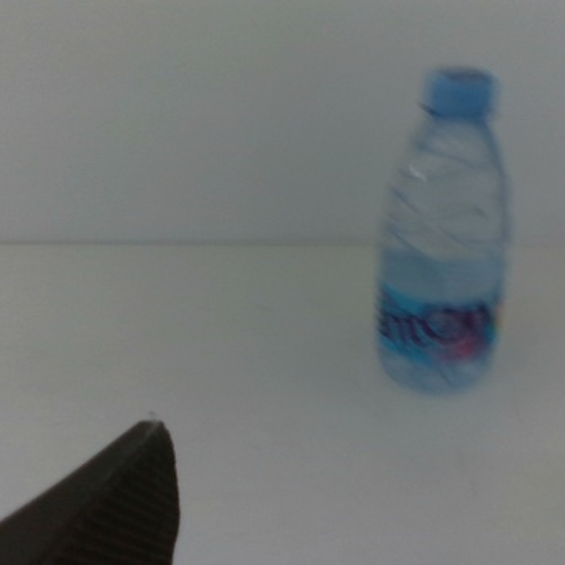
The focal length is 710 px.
1. Should the TCP slide left or right to align with the bottle?
Right
2. Estimate the distance between the camera and the bottle. Report lengths in cm.
32.8 cm
